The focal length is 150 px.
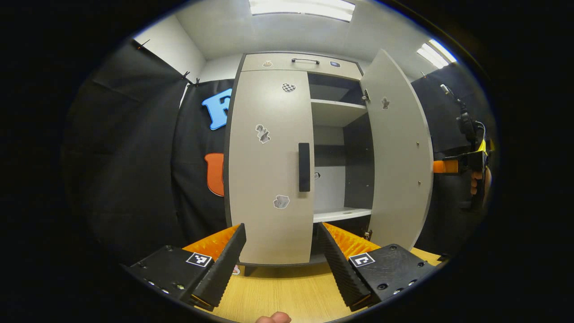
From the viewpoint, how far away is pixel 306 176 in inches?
14.69

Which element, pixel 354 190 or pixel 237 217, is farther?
pixel 354 190

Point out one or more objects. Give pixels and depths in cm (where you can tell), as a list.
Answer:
- shoe cabinet (287, 63): 43.3 cm
- wooden table (278, 296)

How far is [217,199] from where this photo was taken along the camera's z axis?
78.3 cm

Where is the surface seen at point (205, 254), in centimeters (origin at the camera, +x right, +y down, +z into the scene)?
(-5.8, 7.4, 7.1)

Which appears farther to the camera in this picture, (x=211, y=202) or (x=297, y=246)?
(x=211, y=202)

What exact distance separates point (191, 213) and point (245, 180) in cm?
67.6

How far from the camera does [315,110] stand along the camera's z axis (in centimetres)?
50.3

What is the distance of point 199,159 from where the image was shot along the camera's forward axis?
78.5 centimetres

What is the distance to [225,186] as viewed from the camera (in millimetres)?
381

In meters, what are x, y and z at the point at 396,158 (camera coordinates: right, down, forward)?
(0.317, -0.017, 0.323)

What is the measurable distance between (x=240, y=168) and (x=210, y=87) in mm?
959

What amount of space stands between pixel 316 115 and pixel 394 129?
1.060 feet

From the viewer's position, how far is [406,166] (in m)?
0.281

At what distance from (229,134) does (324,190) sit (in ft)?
1.781

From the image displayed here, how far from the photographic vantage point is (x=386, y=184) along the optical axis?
370 millimetres

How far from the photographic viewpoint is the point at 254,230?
0.382m

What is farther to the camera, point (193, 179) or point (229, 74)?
point (229, 74)
